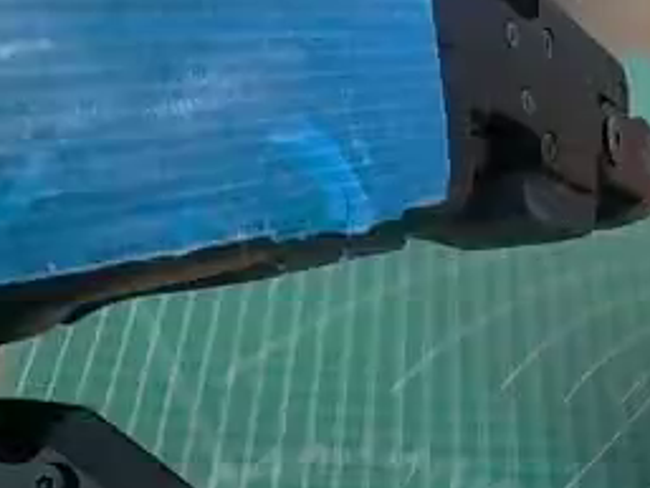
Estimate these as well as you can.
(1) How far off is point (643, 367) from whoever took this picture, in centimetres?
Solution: 34 centimetres
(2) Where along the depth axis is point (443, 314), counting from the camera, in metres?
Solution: 0.36 metres
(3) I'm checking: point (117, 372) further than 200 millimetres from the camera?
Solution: Yes
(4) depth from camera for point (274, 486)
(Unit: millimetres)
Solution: 306 millimetres
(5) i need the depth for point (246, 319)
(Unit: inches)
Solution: 14 inches
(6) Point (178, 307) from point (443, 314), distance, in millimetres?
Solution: 95 millimetres
